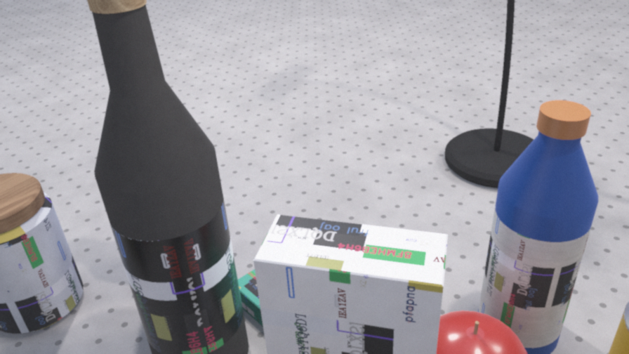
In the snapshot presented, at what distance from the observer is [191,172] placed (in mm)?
329

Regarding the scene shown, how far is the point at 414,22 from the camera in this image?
44.75 inches

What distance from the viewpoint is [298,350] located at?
0.299 meters

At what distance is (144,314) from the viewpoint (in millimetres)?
386

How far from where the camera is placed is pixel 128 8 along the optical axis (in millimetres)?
286

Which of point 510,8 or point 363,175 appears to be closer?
point 510,8

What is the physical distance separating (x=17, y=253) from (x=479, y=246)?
415 mm

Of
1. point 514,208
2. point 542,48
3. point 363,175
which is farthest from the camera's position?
point 542,48

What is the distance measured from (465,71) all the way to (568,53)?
204 millimetres

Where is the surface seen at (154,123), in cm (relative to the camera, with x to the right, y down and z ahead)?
(-9.2, -3.0, 31.4)

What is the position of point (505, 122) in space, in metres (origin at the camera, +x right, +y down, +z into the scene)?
(0.264, -0.075, 0.756)

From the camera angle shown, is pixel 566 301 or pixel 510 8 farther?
pixel 510 8

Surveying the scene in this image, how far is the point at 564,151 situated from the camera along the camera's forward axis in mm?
347

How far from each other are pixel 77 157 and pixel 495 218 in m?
0.565

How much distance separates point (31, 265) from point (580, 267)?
0.485m

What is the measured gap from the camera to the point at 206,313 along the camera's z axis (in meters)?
0.382

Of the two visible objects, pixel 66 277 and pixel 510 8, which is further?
pixel 510 8

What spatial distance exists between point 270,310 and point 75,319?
0.284 m

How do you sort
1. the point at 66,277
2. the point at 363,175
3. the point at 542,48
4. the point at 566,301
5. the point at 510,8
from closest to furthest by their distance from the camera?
the point at 566,301 < the point at 66,277 < the point at 510,8 < the point at 363,175 < the point at 542,48

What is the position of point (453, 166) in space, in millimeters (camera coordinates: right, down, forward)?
(165, -13, 647)

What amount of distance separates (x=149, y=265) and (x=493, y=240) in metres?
0.243

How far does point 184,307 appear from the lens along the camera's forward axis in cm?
37.1

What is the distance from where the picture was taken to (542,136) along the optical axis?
0.353m
